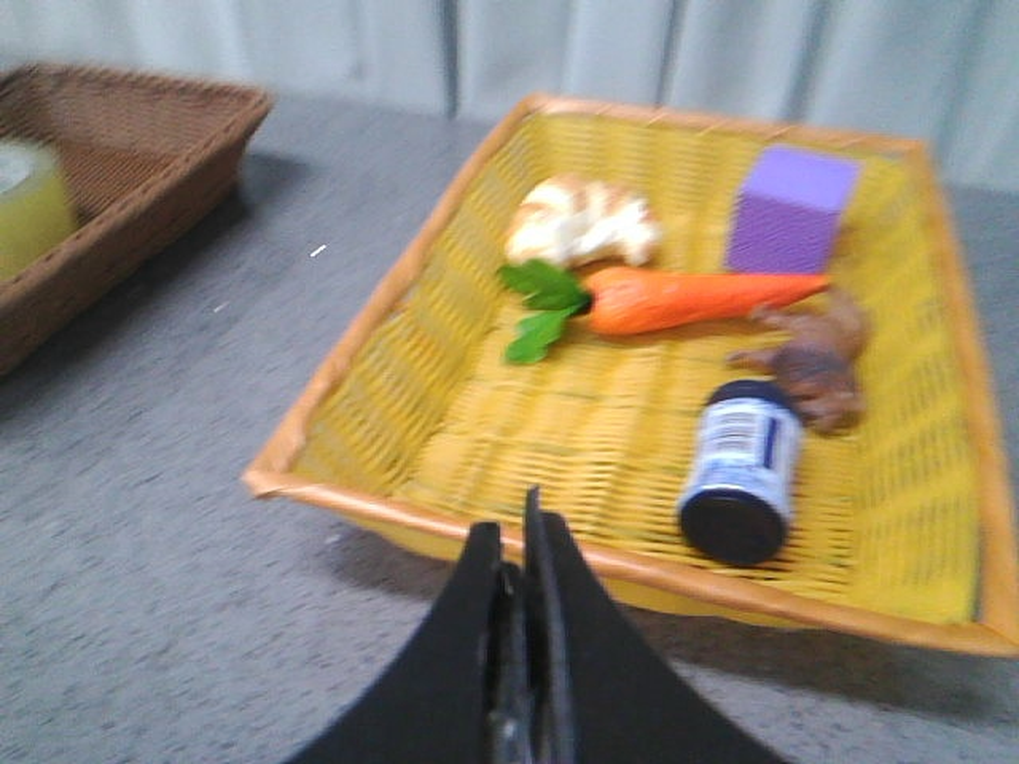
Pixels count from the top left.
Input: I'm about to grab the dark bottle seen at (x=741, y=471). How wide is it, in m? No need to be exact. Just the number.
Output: 0.04
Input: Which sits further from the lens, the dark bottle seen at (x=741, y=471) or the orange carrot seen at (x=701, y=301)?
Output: orange carrot
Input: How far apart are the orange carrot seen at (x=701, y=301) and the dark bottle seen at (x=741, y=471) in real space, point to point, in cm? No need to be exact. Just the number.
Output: 15
